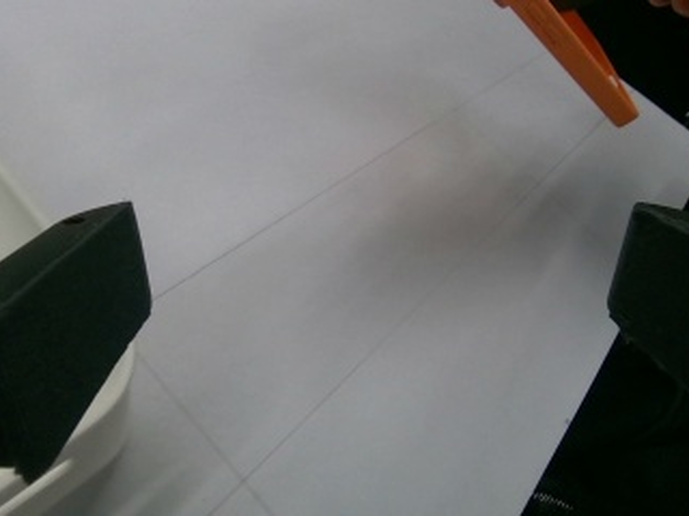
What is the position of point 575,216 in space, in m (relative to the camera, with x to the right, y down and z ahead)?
(0.184, -0.033, 0.369)

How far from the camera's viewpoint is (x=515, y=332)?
0.951ft

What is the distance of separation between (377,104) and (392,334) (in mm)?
188

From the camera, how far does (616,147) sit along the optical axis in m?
0.442

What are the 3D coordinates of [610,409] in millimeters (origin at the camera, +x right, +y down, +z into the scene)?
(173, 99, 300)

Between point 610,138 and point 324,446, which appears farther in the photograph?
point 610,138

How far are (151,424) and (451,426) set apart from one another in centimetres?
14.7

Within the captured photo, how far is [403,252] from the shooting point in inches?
11.56

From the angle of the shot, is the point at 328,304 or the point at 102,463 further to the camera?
the point at 328,304

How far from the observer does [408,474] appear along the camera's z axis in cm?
22.5

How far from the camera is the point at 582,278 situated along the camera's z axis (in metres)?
0.334

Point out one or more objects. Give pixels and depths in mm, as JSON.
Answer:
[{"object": "case", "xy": [584, 52], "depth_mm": 204}]

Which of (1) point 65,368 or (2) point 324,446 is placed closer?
(1) point 65,368

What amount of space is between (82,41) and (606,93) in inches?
12.10

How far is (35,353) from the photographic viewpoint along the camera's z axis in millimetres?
62

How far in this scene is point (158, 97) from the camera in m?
0.293

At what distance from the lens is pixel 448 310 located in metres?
0.282

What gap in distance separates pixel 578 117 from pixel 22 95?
1.468 feet
